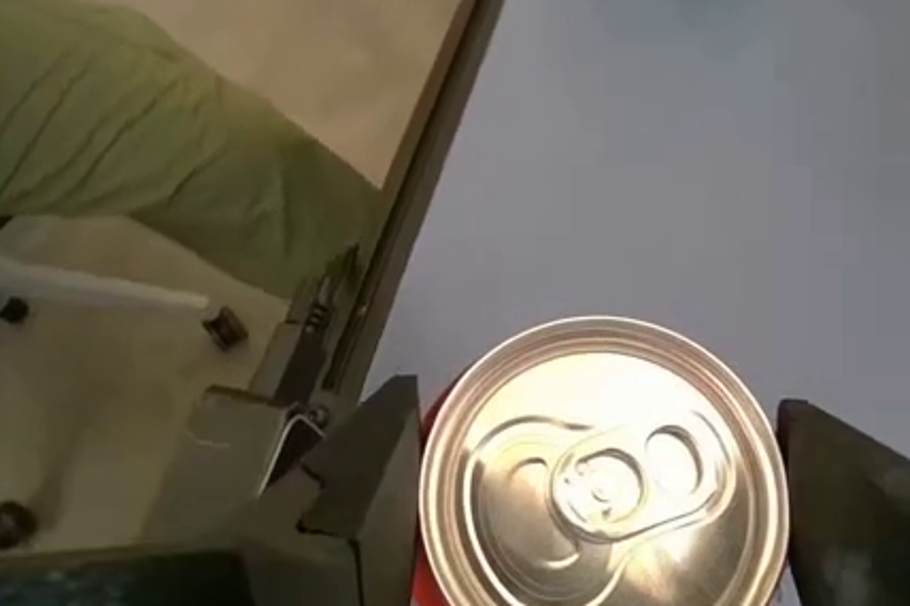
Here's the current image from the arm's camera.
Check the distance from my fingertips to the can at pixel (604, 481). approximately 0.8 in
